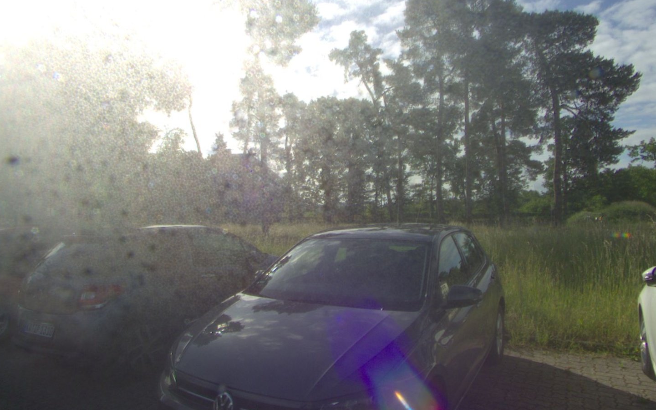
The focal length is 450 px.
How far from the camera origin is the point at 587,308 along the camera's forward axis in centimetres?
639

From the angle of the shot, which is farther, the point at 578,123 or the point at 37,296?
the point at 578,123

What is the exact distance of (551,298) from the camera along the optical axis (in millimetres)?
6462

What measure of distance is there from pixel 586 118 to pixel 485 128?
27.1 ft

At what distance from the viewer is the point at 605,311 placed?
5.71m

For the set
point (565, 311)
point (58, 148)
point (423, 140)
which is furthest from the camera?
point (423, 140)

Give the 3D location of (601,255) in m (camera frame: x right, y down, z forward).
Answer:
(4.88, 0.89, 8.47)

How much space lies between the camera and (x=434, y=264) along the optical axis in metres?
3.21

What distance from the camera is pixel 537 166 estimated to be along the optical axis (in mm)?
48651

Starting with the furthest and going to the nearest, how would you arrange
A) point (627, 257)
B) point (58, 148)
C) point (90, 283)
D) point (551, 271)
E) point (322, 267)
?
point (58, 148) > point (627, 257) > point (551, 271) > point (322, 267) > point (90, 283)

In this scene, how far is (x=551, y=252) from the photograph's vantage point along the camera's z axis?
1041 centimetres

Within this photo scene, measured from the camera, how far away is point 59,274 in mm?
4071

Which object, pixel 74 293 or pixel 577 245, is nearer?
pixel 74 293

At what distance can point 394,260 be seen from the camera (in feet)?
16.7

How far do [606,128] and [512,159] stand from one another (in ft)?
40.1

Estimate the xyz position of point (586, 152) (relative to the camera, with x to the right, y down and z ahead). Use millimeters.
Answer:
(21882, -4222, 40579)

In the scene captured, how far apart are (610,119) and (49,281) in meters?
46.5

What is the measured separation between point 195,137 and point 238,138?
59.0 feet

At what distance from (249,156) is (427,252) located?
2247 inches

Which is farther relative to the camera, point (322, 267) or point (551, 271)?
point (551, 271)

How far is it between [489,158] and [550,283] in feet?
160

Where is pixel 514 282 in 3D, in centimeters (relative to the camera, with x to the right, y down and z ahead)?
(303, 123, 757)

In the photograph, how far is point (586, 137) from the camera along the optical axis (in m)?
40.7
